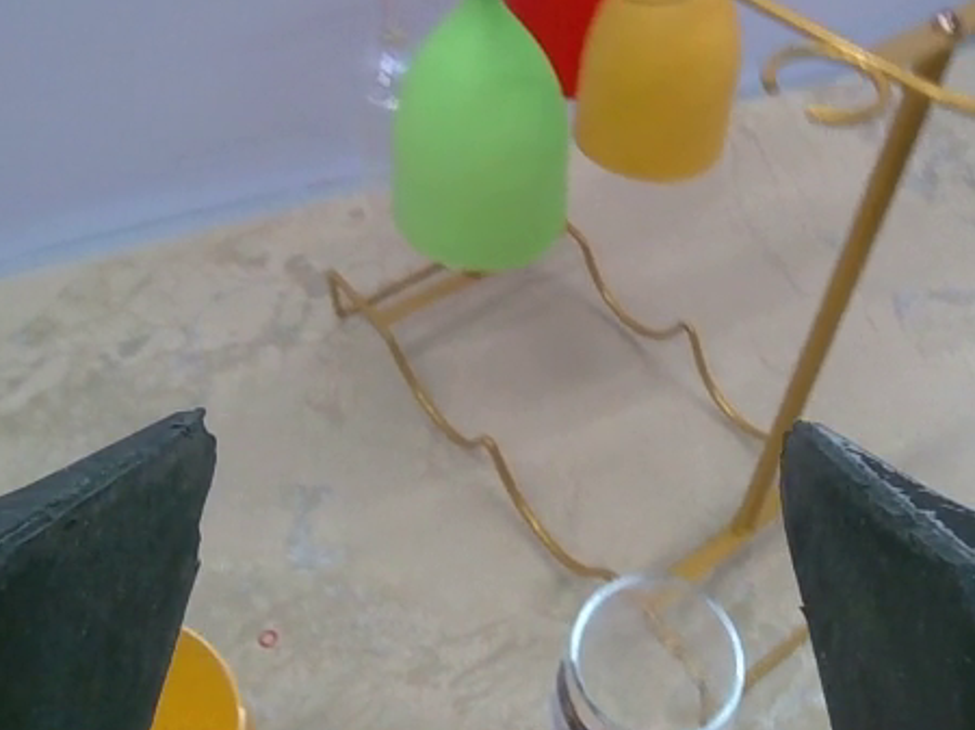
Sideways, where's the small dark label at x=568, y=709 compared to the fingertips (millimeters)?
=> 14 right
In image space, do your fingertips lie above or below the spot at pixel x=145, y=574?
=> above
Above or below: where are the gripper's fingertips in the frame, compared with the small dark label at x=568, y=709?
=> above
